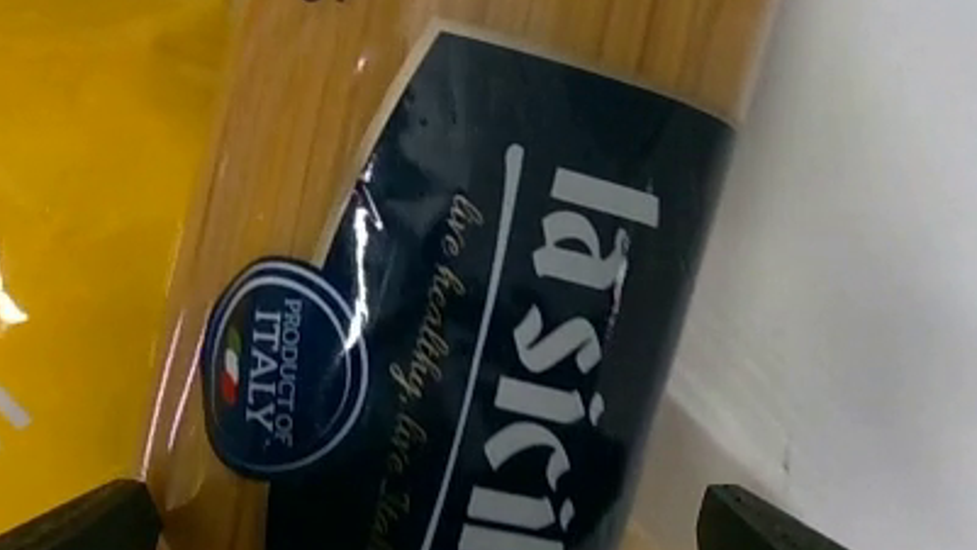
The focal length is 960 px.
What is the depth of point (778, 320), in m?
0.193
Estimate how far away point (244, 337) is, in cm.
13.7
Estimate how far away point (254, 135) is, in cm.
13.7
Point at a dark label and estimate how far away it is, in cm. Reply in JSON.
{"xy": [512, 264], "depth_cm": 13.9}
